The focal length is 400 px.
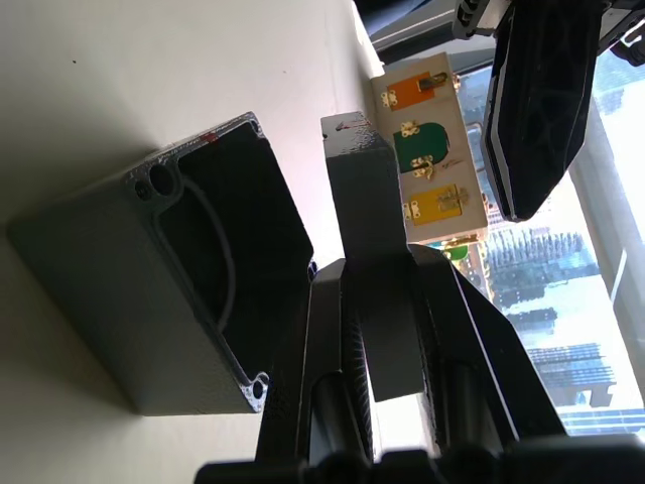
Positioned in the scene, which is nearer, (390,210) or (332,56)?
(390,210)

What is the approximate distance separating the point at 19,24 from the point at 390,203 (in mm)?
101

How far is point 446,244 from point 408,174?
0.11 meters

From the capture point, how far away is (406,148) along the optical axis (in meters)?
0.56

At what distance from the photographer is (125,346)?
0.10m

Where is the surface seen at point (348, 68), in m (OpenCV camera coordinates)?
(0.031, -0.214, 0.485)

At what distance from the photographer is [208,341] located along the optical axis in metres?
0.09

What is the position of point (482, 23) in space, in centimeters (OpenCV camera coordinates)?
(6.0, -8.2, 14.7)

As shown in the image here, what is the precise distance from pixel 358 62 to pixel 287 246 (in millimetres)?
483

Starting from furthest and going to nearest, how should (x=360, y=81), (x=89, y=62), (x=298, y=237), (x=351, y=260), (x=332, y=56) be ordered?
(x=360, y=81) > (x=332, y=56) > (x=298, y=237) > (x=89, y=62) > (x=351, y=260)

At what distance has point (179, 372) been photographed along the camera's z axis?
10.1 cm

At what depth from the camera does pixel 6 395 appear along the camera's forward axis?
3.19 inches

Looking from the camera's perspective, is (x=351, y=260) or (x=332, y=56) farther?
(x=332, y=56)

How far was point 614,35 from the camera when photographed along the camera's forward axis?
0.15 meters

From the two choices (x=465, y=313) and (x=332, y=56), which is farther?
(x=332, y=56)

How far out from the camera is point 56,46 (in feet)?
0.34

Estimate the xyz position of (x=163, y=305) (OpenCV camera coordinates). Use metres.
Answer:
(-0.038, 0.015, 0.092)

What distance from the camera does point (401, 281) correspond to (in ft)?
0.30

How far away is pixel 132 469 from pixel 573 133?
0.17 m

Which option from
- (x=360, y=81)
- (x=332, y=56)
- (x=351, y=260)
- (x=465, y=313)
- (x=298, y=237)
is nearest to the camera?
(x=465, y=313)

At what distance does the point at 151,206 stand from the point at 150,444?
0.07m

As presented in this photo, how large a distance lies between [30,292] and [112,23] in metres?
0.09

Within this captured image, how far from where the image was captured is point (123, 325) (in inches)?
3.82
